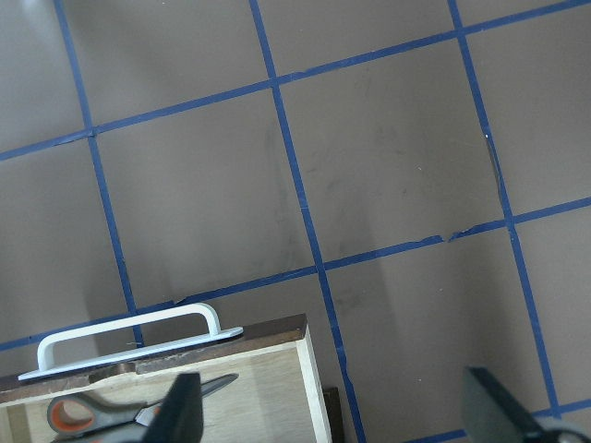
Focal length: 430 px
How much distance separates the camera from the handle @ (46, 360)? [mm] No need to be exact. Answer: In this image, the depth of the handle @ (46, 360) is roughly 407 mm.
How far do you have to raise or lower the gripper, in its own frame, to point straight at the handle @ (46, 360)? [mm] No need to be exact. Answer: In gripper coordinates, the vertical correction needed to align with the handle @ (46, 360) is 97 mm down.
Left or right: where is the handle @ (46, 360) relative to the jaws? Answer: To reach the handle @ (46, 360), the hand has to go left.
